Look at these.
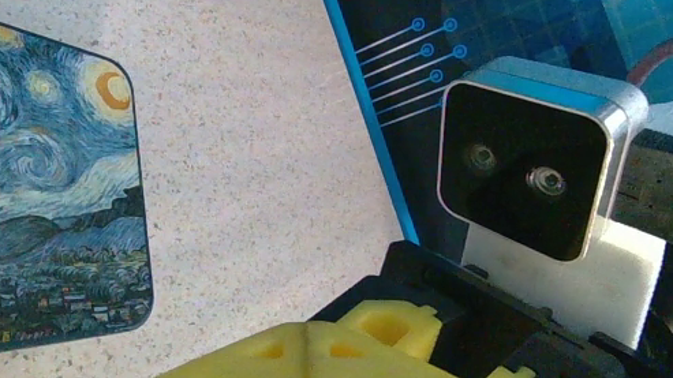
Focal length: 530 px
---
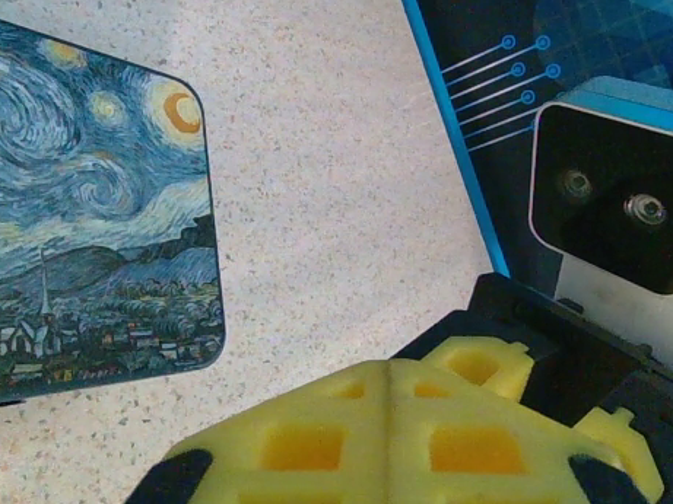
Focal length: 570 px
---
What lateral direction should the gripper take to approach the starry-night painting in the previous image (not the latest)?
Left
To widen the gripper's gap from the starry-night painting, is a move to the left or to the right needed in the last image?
Right
